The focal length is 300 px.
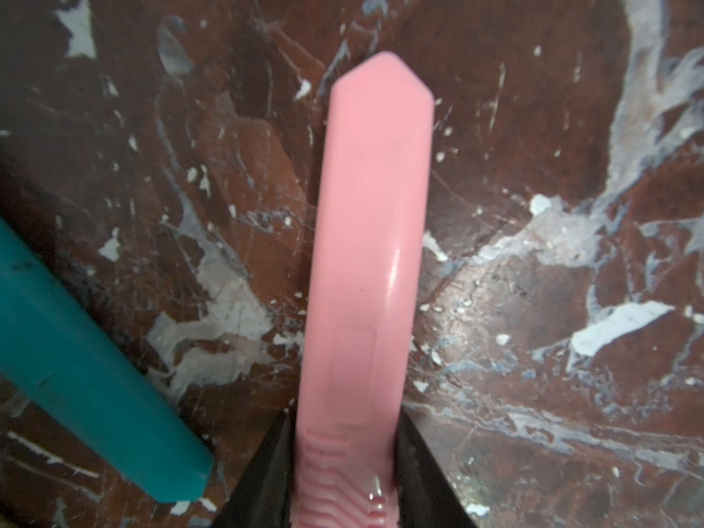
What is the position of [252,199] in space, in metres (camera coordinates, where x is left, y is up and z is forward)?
(0.027, 0.016, 0.078)

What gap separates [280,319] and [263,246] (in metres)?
0.021

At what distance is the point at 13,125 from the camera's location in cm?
7.4

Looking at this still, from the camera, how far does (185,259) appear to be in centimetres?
8.3

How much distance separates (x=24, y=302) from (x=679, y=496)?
20.6 cm

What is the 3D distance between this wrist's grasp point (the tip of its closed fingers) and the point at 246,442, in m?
0.035

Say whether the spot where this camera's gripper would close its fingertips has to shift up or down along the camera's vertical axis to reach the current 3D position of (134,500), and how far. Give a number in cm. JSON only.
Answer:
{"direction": "down", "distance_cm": 3.1}

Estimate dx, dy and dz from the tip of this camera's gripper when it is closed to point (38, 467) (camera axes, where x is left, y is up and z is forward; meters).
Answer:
(0.110, -0.018, 0.008)

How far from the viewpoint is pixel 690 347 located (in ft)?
0.287

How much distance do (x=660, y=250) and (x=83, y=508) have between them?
0.204 metres

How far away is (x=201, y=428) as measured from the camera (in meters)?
0.098

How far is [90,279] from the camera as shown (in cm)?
8.5

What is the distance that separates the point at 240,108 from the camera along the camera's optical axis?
0.073m

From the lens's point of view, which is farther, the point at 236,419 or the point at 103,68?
the point at 236,419

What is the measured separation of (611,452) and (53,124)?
0.611 feet

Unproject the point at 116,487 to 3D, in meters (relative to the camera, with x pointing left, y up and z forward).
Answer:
(0.085, -0.075, 0.106)

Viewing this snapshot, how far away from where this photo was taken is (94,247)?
0.271 ft

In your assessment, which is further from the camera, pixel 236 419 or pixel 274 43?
pixel 236 419

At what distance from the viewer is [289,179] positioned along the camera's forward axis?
0.077 meters

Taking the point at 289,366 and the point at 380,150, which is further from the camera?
the point at 289,366

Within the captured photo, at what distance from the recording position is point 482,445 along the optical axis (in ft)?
0.320

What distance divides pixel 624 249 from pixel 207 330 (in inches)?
4.69

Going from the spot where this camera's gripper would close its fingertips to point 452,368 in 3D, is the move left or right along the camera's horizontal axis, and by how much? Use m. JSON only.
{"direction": "right", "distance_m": 0.031}

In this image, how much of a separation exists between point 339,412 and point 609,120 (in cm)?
9.6

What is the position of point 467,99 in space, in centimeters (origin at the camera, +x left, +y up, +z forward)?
(-2.8, 3.7, 7.1)
